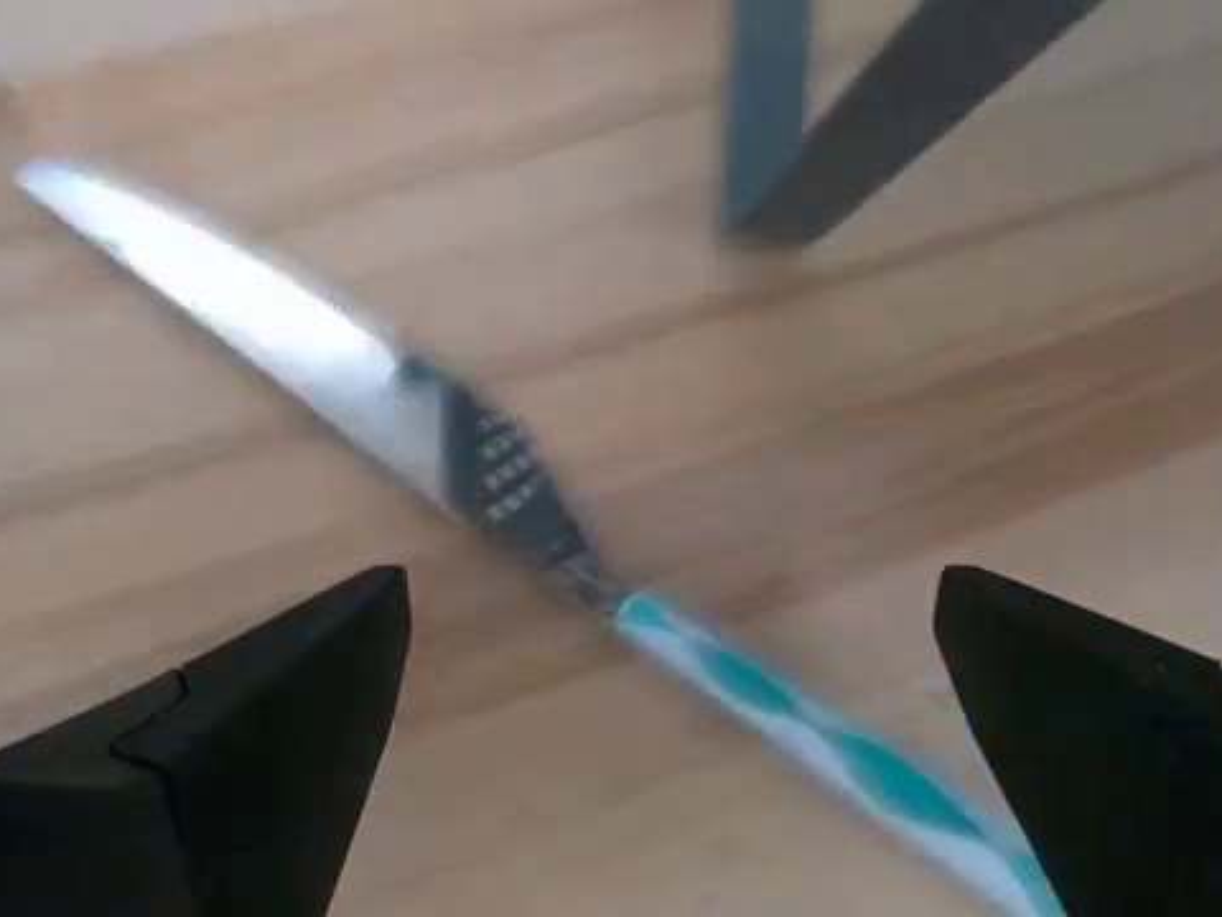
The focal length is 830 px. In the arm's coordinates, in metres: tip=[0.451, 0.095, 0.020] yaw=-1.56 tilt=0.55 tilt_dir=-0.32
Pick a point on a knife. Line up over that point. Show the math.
Knife: at (523, 497)
Going straight down, the gripper lands at: (643, 608)
Gap right in the picture ≈ -0.020 m
Gap up in the picture ≈ 0.017 m
Picture right, in the arm's axes = (cos(yaw), sin(yaw)) = (cos(-1.56), sin(-1.56)) = (0.011, -1.000)
Picture up, in the arm's axes = (-sin(yaw), cos(yaw)) = (1.000, 0.011)
Move = gap right × picture right + gap up × picture up = -0.020 × (0.011, -1.000) + 0.017 × (1.000, 0.011) = (0.017, 0.020) m
New position = tip + move = (0.451, 0.095) + (0.017, 0.020) = (0.468, 0.115) m
Length of the move = √(0.017² + 0.020²) = 0.026 m
Already lined up (within 0.02 m)? 0.026 ≥ 0.02, so no
